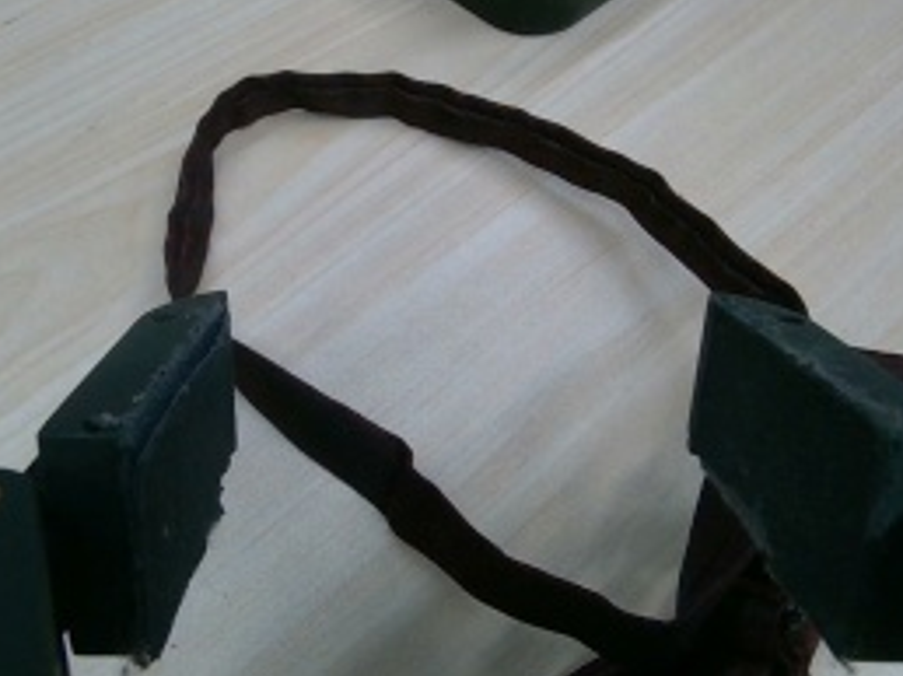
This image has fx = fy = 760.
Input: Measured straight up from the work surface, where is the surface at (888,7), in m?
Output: The surface at (888,7) is 0.00 m above the work surface.
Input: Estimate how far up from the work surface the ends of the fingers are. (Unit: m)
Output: The tool tip's height over the work surface is 0.05 m.
